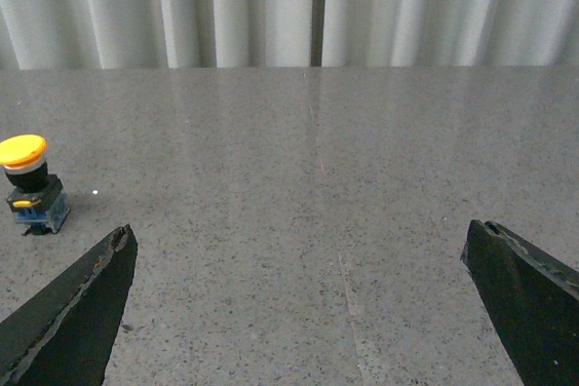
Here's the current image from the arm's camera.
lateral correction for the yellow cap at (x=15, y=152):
Left
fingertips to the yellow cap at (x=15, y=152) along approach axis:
7in
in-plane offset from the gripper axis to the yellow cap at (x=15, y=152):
7in left, 4in down
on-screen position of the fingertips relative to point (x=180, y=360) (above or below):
Above
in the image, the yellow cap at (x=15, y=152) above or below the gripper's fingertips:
Above
